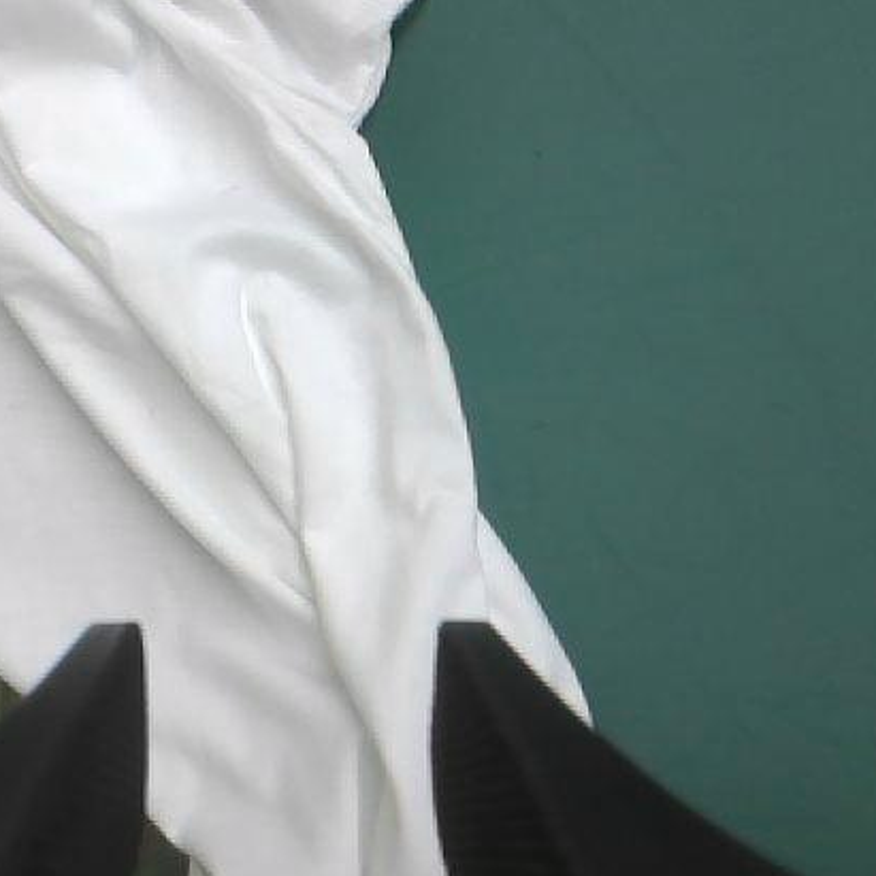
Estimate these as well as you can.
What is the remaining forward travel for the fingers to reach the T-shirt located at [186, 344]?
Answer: ~22.2 centimeters
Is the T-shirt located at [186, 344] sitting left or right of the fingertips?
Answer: left
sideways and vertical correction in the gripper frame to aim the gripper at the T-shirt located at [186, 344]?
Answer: left by 3.1 centimeters, then down by 2.5 centimeters
